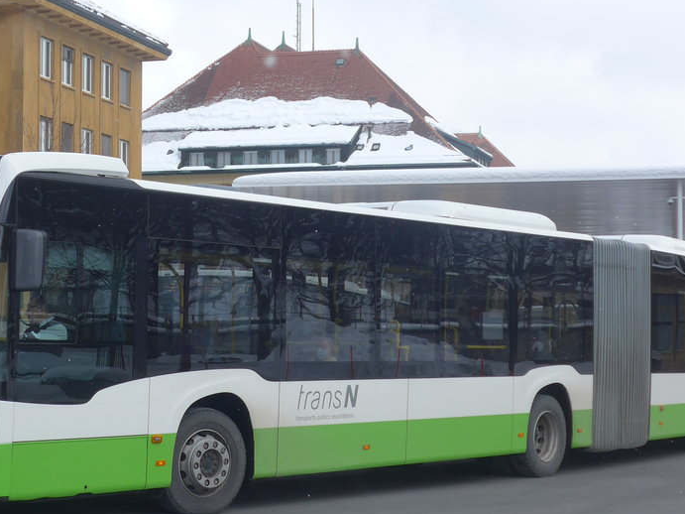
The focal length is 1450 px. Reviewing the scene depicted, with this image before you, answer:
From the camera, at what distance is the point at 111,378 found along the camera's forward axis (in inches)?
421

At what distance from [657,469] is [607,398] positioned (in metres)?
1.01

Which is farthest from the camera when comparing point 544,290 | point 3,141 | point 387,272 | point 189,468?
point 3,141

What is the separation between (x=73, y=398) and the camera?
10.4 m

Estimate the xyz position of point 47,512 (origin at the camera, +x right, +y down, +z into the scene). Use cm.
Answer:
(-239, 207, 1166)

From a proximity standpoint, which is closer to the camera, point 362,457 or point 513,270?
point 362,457

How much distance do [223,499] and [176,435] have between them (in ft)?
2.61

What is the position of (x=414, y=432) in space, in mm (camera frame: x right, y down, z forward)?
(678, 1645, 13718)

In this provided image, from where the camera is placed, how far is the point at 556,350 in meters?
16.1

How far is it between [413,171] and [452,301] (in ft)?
69.1

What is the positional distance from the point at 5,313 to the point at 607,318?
8900 millimetres

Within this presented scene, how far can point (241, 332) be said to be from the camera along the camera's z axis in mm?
11861

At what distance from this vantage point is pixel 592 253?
17.1 metres

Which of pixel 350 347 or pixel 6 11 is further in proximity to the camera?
pixel 6 11

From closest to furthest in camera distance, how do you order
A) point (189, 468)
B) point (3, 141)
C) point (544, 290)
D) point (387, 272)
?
point (189, 468)
point (387, 272)
point (544, 290)
point (3, 141)

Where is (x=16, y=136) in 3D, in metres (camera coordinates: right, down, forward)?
(-11.58, -4.28, 51.03)

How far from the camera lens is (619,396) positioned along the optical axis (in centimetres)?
1717

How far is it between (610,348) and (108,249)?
800 cm

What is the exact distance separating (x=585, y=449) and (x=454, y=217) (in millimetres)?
5132

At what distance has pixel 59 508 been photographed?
11963mm

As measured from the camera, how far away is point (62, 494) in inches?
407

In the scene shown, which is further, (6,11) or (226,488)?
(6,11)

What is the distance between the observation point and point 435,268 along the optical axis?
46.8 feet
